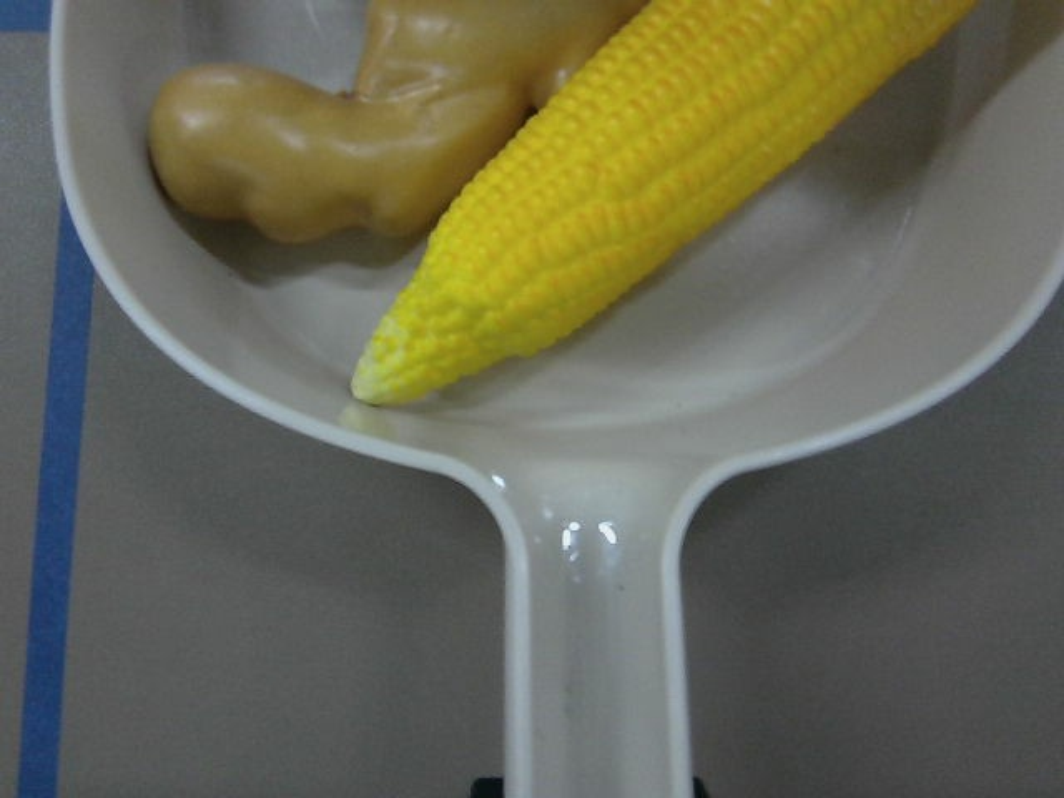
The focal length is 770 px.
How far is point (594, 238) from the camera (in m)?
0.17
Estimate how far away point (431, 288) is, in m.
0.17
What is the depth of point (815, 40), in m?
0.17
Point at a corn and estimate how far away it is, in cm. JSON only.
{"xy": [710, 92], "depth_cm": 16.3}
